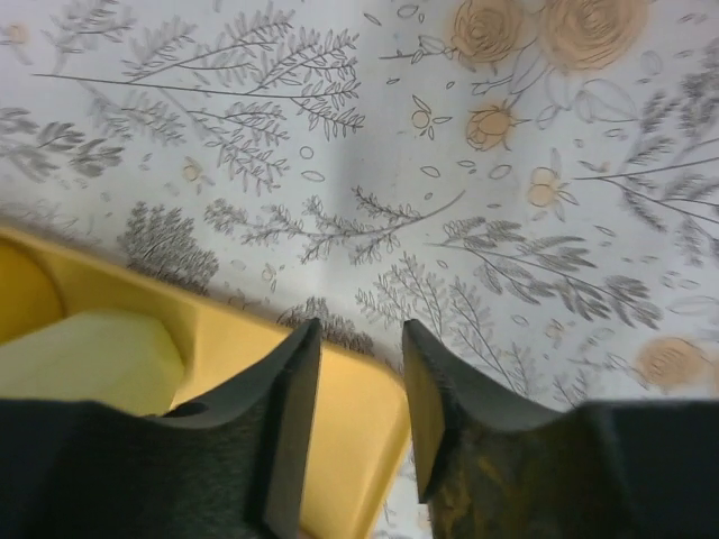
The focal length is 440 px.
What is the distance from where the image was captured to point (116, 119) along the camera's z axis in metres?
0.220

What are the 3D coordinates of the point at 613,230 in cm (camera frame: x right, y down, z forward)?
(11.3, -2.0, 19.6)

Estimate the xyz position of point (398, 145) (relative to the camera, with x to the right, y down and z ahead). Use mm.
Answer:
(16, -59, 201)

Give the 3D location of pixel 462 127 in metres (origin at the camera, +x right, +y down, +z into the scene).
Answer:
(0.044, -0.065, 0.194)

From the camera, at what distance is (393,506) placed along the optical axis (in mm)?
264

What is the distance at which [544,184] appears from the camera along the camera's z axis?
19.5 centimetres

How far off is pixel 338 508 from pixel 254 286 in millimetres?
147

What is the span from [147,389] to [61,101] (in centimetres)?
15.2

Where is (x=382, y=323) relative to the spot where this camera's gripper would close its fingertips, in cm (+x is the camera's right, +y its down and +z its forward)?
(1.1, 0.7, 8.0)

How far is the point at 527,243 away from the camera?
0.204 m

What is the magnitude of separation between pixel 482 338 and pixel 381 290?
0.057m

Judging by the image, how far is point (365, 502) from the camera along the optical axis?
0.863 feet

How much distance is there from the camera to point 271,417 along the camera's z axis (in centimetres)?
7.7

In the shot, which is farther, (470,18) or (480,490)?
(470,18)

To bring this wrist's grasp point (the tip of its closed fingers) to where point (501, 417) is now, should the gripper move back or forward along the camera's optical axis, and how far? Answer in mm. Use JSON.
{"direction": "back", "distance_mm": 82}

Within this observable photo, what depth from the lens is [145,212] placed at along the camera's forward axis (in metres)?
0.233

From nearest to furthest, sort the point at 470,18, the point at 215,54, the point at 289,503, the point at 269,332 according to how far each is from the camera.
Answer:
the point at 289,503 < the point at 470,18 < the point at 215,54 < the point at 269,332

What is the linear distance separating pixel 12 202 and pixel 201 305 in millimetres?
123

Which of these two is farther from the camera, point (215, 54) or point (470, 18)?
point (215, 54)

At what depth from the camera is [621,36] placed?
0.174 meters

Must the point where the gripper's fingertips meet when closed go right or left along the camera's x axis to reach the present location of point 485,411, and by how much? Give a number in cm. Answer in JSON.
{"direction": "right", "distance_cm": 2.1}

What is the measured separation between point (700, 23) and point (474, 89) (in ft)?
0.284

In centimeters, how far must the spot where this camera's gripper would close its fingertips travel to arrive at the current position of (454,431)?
8.1

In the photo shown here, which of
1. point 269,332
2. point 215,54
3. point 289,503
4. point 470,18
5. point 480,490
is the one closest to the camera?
point 480,490

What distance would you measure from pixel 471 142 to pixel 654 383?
5.85 inches

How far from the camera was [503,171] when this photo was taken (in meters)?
0.196

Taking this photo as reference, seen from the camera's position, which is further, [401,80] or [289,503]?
[401,80]
